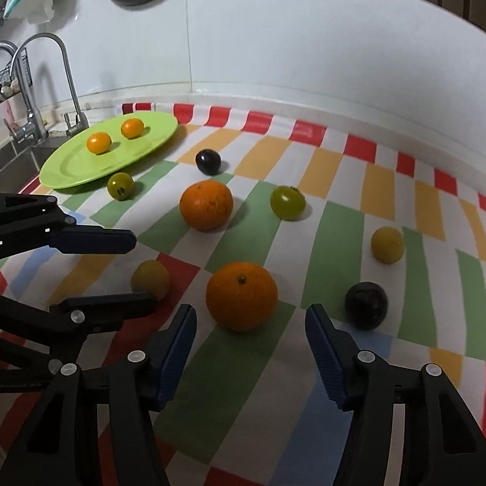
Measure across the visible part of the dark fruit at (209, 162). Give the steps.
Real size ≈ 2.6 cm
Edge pixels: (195, 162), (221, 162)
Apparent size = 221 - 195 = 26 px
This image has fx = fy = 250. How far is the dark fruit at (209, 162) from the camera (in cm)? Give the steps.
Distance from the camera = focal length · real size / apparent size = 250 · 2.6 / 26 = 25.0 cm
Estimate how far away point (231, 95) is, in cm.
32.6
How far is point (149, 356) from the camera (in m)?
0.074
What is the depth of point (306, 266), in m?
0.172
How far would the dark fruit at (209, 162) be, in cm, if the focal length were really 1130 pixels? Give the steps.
Distance from the camera = focal length · real size / apparent size = 1130 · 2.6 / 26 = 113.0 cm
